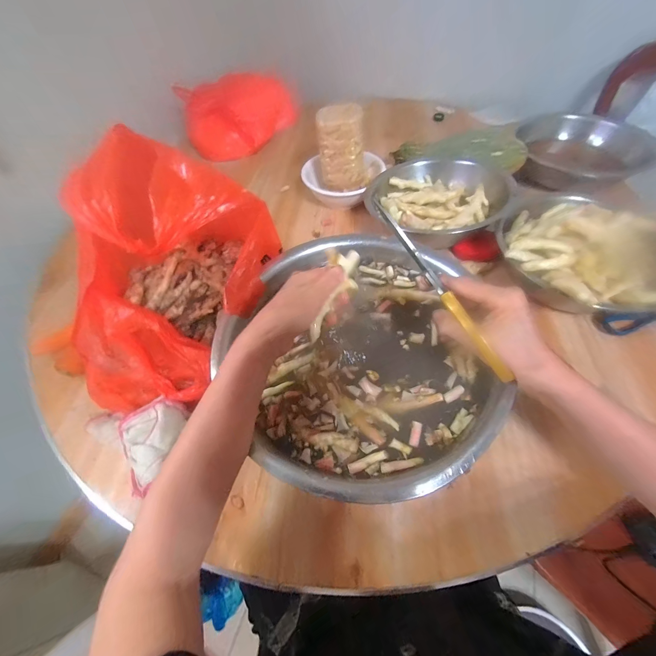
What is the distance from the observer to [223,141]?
0.812 m

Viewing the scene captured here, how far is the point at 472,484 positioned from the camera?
355mm

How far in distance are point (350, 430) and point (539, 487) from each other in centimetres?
24.4

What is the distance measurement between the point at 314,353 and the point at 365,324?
8.7 centimetres

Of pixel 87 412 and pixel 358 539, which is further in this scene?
pixel 87 412

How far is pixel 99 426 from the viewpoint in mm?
419

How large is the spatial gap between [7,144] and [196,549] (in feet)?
3.294

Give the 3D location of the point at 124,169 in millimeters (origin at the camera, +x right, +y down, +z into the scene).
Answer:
(-214, -166, 294)

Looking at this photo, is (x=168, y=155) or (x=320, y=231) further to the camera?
(x=320, y=231)

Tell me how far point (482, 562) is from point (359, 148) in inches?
28.13

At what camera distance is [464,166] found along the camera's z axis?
1.977 feet

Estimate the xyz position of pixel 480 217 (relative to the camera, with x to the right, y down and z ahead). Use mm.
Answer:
(302, -219, 556)

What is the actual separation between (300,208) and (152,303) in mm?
407

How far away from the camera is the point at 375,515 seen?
34.6 centimetres

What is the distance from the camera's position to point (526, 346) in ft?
0.871

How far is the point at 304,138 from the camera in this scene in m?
0.900

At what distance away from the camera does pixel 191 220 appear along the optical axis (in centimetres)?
29.4

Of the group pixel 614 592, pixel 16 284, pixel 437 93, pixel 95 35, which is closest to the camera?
pixel 614 592

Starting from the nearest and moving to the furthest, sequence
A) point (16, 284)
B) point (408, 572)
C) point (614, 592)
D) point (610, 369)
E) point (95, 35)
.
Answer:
point (408, 572), point (610, 369), point (614, 592), point (16, 284), point (95, 35)

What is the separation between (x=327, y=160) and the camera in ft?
2.027

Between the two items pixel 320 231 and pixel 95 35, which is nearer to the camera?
pixel 320 231

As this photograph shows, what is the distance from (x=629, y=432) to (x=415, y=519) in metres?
0.237

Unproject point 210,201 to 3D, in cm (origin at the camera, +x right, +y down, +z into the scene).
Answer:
(-12.6, -13.6, 30.1)
